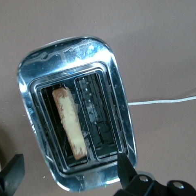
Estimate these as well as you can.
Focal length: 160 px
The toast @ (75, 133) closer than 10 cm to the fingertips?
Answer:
Yep
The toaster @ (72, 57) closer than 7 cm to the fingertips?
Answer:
Nope
